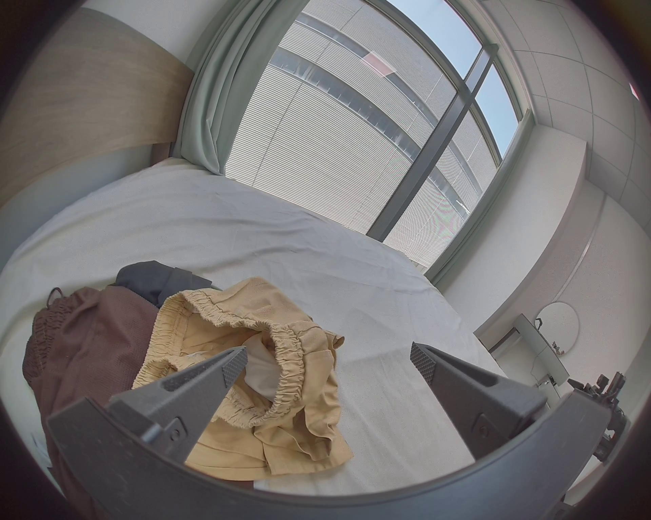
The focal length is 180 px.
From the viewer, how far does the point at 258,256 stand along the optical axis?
1.466 feet

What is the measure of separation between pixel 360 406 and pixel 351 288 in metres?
0.36

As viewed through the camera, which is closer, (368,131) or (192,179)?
(192,179)

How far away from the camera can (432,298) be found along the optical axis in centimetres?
97.5

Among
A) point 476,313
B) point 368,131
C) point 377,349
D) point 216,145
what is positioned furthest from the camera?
point 476,313

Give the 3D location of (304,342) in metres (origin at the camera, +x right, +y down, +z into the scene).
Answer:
(-0.019, 0.076, 0.155)

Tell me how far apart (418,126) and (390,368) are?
164.1 cm

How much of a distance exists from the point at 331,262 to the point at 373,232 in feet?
3.34

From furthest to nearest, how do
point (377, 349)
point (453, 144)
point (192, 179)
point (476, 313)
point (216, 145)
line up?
point (476, 313) > point (453, 144) > point (216, 145) > point (192, 179) > point (377, 349)

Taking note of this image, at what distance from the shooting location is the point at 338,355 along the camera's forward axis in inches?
12.83

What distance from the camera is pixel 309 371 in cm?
14.0

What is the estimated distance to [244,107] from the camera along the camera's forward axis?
0.67m

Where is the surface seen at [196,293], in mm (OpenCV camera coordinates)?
(-155, 39, 181)

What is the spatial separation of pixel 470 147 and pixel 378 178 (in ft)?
3.59

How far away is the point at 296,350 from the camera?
5.63 inches

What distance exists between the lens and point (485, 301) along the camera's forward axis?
4.720 feet

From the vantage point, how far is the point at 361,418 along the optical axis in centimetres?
23.4

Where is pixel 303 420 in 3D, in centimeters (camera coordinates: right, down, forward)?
(-2.7, 20.0, 17.2)

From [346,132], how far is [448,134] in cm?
87.0

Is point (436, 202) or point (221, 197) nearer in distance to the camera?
point (221, 197)

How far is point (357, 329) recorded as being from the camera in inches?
16.49

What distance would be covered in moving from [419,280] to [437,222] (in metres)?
0.87

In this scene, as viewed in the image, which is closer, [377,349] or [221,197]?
[377,349]
